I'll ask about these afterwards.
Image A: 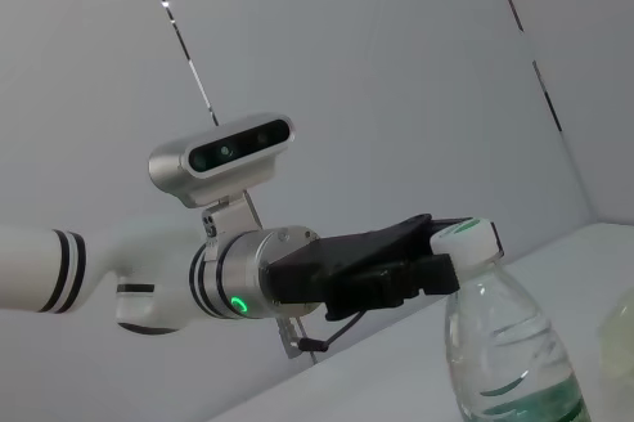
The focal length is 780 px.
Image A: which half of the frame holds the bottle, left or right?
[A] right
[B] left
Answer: [A]
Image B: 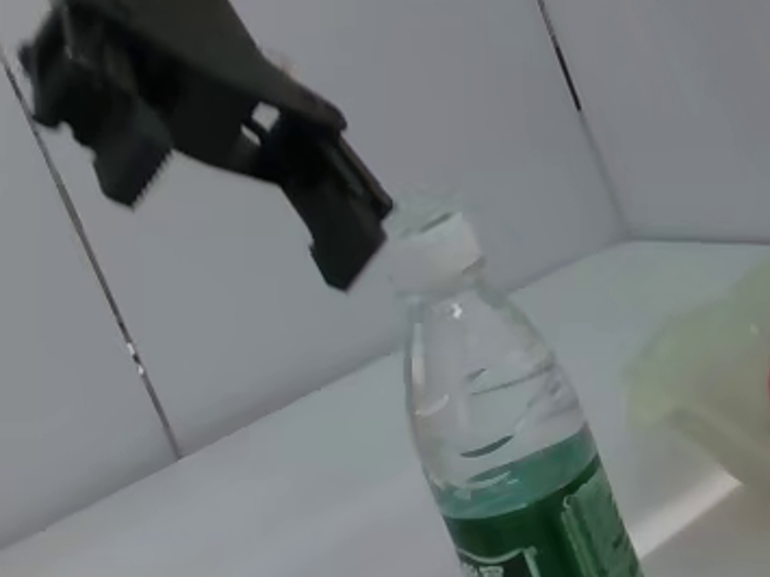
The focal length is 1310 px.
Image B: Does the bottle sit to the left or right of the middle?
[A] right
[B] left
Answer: [A]
